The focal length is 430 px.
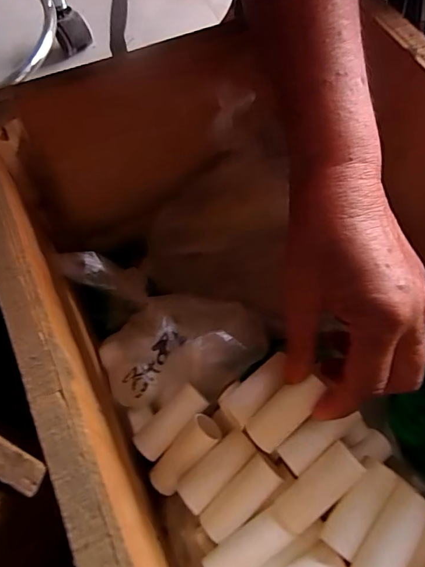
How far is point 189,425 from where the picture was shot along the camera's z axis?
0.967 ft

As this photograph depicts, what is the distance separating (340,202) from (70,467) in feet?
0.57

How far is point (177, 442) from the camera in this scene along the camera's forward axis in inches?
11.54

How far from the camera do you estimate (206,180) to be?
0.39 metres

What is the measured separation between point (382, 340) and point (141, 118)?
0.807ft

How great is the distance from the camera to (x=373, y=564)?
0.24 meters

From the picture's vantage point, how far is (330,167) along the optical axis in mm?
220

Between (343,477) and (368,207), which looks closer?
(368,207)

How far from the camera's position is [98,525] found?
6.71 inches

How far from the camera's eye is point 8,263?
0.21 metres

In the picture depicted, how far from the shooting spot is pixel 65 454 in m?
0.18

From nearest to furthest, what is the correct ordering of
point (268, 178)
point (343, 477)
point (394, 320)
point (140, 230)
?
1. point (394, 320)
2. point (343, 477)
3. point (268, 178)
4. point (140, 230)

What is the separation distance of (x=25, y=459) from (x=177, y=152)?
26.5 cm

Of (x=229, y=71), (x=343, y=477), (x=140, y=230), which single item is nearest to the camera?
(x=343, y=477)

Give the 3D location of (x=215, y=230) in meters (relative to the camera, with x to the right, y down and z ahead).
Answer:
(0.003, -0.049, 0.390)

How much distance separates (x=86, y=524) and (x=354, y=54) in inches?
10.24

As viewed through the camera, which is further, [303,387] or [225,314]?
[225,314]

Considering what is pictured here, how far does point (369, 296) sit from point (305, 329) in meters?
0.05

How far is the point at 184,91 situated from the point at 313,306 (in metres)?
0.19

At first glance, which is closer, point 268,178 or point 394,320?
point 394,320

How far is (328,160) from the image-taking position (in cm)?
22.1

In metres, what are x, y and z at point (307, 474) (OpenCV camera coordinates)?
(0.059, 0.119, 0.273)

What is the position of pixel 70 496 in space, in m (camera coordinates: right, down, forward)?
(-0.057, 0.086, 0.174)
